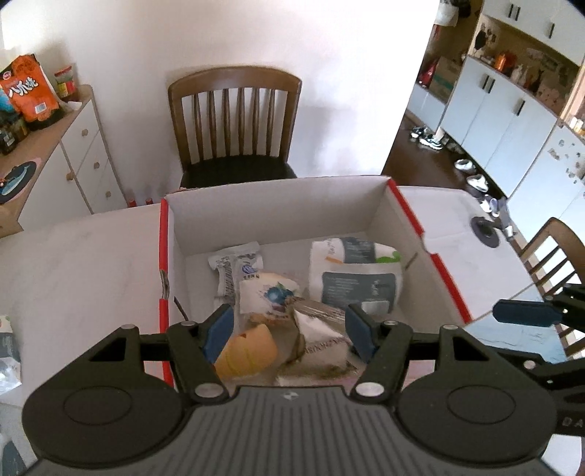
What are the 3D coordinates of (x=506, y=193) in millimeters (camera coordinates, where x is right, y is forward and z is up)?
(1711, 1633, 395)

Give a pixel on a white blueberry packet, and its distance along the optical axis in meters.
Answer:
(272, 292), 0.275 meters

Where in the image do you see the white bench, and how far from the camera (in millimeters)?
(84, 263), 320 millimeters

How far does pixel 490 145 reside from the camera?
1.670 metres

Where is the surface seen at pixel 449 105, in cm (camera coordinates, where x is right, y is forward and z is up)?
(146.6, 195.9, 126.6)

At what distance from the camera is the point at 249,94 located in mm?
876

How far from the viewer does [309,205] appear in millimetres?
335

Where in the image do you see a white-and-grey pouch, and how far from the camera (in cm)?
(357,274), 30.8 cm

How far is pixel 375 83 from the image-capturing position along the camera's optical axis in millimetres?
953

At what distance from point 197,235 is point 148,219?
123 mm

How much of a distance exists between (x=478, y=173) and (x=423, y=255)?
2311 millimetres

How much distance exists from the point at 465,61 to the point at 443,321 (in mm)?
2504

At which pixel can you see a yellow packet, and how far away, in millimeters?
(248, 349), 244 millimeters

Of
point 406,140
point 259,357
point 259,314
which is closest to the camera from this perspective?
point 259,357

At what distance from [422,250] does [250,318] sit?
7.96 inches

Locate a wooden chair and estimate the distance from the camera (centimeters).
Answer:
(234, 77), 78.9 centimeters

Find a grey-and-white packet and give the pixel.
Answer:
(236, 266)

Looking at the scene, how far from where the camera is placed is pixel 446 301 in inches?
9.86

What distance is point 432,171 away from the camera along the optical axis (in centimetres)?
198.8

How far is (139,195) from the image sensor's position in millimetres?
1087

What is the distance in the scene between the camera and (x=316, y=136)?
1.118 m

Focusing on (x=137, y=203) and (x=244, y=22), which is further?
(x=137, y=203)

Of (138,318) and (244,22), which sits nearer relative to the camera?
(138,318)
